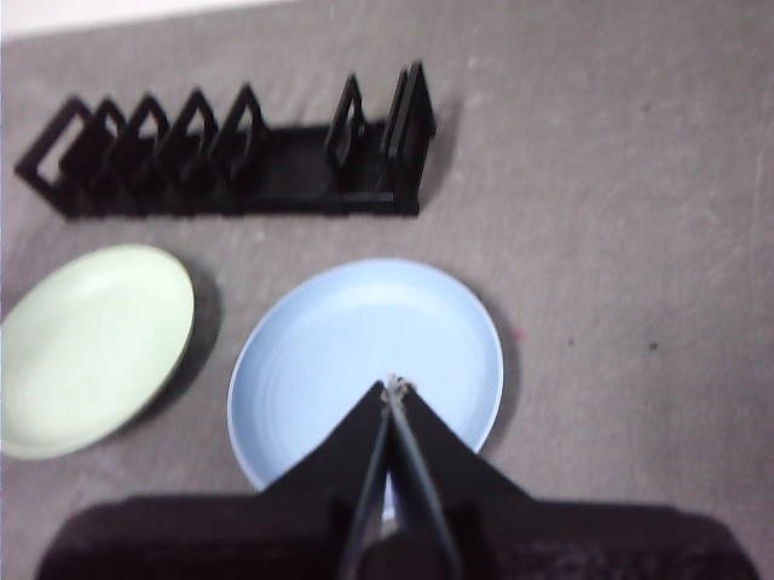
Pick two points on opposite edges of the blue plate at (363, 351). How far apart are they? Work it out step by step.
True size ≈ 20.0 cm
Edge pixels: (228, 389), (500, 341)
Apparent size = √((500 − 228)² + (389 − 341)²) = 276 px
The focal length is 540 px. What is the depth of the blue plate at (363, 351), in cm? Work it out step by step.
Distance = focal length × true size ÷ apparent size = 540 × 20.0 ÷ 276 = 39.1 cm
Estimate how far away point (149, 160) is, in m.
0.568
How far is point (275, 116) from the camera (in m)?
0.619
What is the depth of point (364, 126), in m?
0.544
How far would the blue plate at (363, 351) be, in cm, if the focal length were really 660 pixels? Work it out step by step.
Distance = focal length × true size ÷ apparent size = 660 × 20.0 ÷ 276 = 47.8 cm
